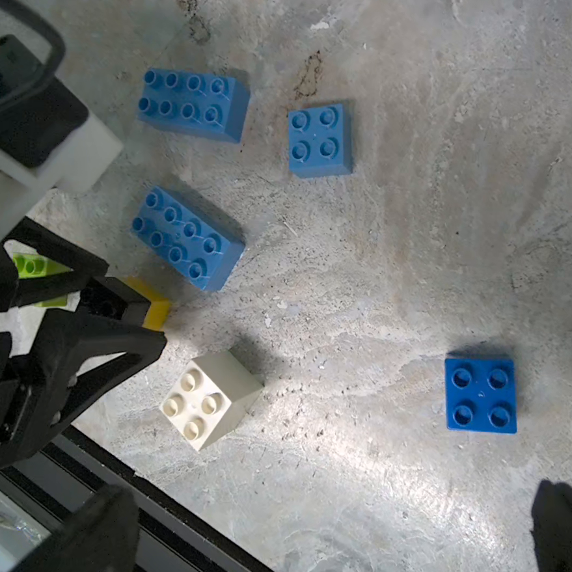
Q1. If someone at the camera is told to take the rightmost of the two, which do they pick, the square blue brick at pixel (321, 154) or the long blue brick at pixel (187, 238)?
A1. the square blue brick

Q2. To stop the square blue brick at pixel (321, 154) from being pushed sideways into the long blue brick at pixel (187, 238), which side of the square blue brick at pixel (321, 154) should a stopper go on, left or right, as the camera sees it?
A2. left

